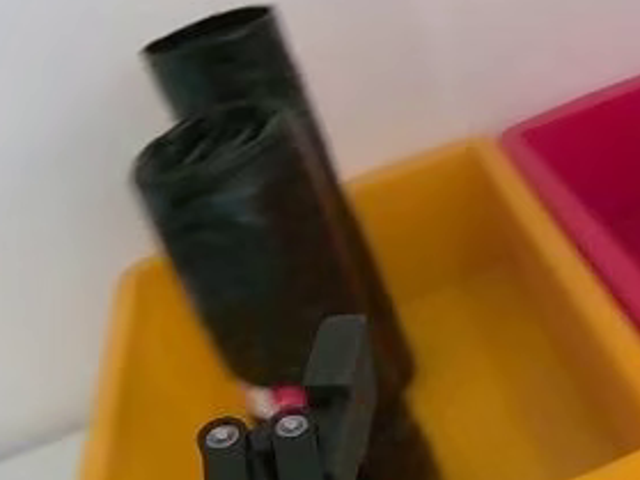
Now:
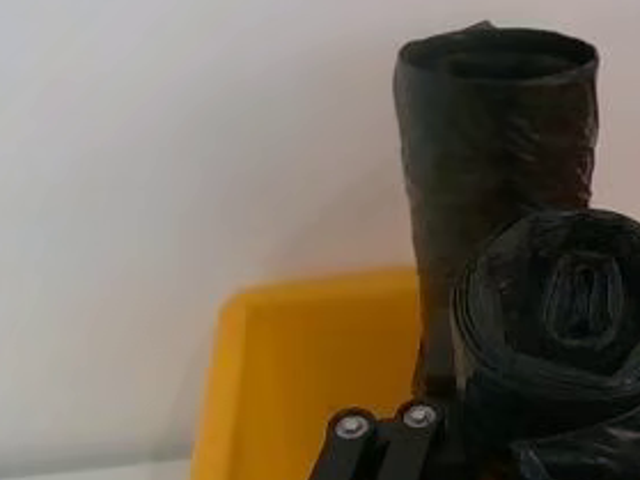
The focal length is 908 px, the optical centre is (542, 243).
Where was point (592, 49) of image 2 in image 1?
[266, 7]
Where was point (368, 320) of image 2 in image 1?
hidden
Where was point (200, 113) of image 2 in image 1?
[58, 141]
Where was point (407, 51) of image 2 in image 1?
[149, 47]
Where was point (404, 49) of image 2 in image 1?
[146, 46]
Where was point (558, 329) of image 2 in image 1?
[190, 159]
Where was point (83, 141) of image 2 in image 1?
out of view
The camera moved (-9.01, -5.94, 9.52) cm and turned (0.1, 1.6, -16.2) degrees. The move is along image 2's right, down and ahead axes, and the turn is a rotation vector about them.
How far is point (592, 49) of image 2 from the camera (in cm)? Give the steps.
Match in image 1: (266, 7)
Lens distortion: small
With the camera's turn undone = (266, 7) rotated by (-0.1, -1.6, 16.2) degrees = (316, -65)
Disparity in x = 316 - 592 = -276 px
Pixels from centre = 316 - 542 = -226 px
Depth = (focal length * move right - pixels from centre * move ahead) / disparity = (908 * (-9.01) - (-226) * 9.52) / (-276) = (-8181.08 - (-2151.52)) / (-276) = -6029.56 / (-276) = 21.8 cm
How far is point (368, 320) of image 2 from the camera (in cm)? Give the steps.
Match in image 1: hidden, so can't triangulate
Depth by eye ~ 31.7 cm
